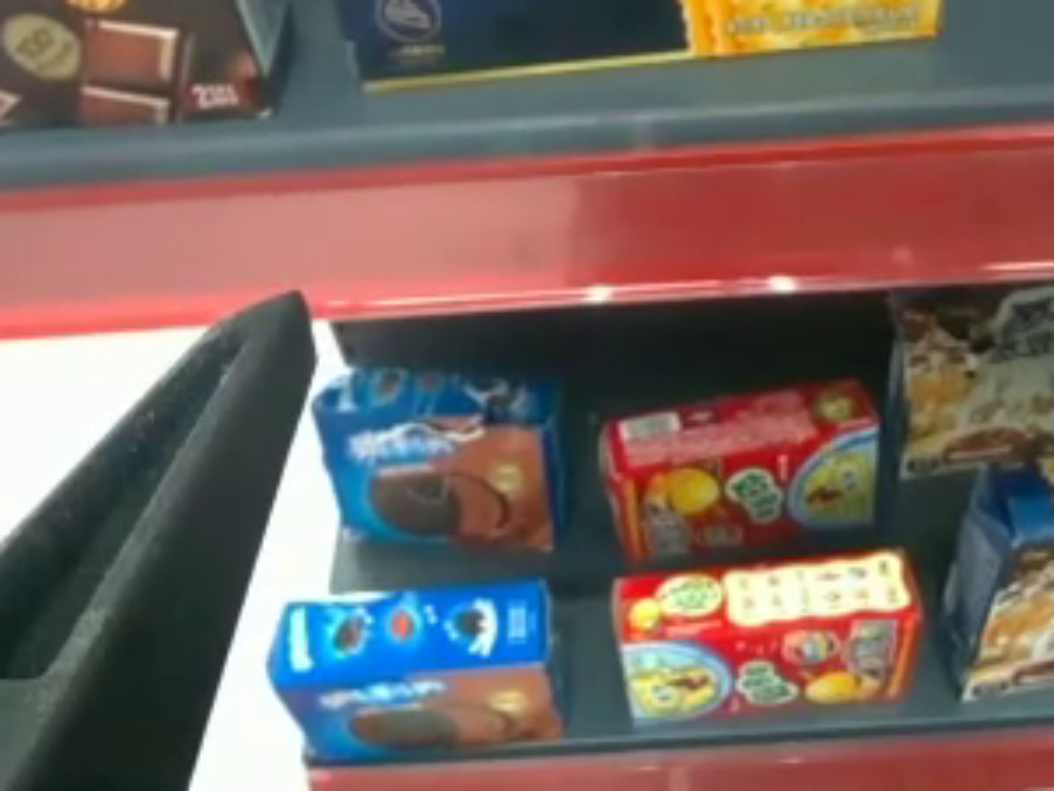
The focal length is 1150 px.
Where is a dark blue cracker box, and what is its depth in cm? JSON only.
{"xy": [404, 670], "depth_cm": 52.0}
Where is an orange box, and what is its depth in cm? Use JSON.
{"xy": [779, 635], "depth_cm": 53.5}
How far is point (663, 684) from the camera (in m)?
0.554
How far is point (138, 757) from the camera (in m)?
0.086
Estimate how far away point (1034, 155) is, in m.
0.281
